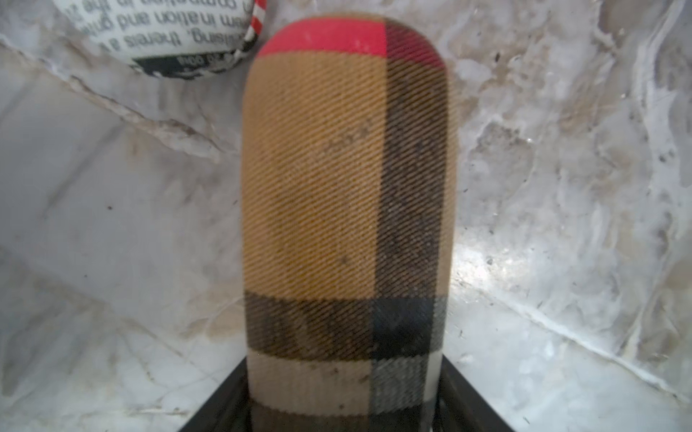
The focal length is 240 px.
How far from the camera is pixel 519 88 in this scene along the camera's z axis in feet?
0.29

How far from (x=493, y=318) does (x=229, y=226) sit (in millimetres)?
116

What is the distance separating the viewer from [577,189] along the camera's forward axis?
9.2cm

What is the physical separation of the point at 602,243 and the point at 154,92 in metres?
0.18

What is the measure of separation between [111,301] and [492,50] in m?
0.19

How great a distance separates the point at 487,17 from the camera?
0.09 metres

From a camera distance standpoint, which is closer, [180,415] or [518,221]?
[518,221]

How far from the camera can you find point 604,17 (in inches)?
3.30

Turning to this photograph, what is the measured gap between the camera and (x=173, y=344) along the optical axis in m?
0.11

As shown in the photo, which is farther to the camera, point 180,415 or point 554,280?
point 180,415

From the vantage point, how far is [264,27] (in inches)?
3.49

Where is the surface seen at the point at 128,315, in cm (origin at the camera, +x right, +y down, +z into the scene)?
(-9.9, 3.9, 11.2)

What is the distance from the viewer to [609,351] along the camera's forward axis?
10.0cm

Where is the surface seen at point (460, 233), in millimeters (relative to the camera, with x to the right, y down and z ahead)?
(47, 3, 97)

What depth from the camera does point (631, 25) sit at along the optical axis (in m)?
0.08

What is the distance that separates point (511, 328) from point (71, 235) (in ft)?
0.64
